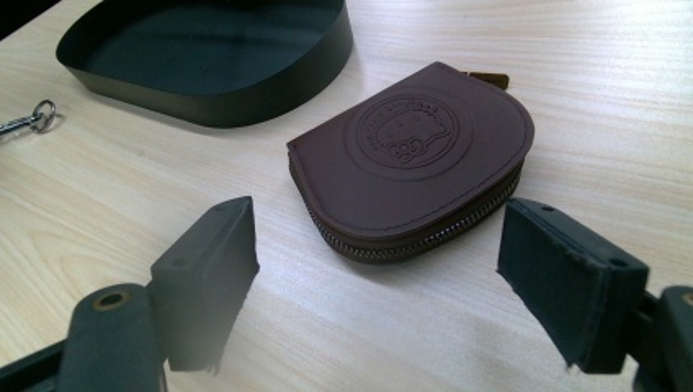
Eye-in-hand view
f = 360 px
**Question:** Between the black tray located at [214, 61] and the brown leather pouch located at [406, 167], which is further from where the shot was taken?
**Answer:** black tray

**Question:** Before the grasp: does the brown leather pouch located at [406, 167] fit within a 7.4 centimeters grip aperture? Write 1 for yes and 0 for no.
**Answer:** 0

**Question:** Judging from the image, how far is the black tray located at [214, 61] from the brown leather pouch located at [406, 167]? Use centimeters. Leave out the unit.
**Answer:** 22.0

